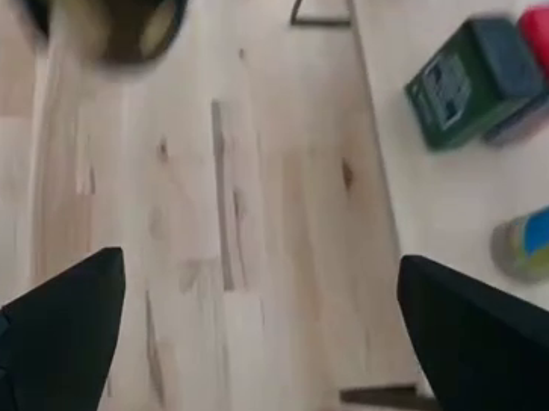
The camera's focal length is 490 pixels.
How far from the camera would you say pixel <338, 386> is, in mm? 451 millimetres.
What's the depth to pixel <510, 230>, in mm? 345 millimetres.
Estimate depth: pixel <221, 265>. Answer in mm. 459 millimetres.
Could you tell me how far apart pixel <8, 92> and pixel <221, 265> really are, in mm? 274 millimetres.
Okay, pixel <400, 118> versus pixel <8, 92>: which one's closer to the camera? Pixel <400, 118>.
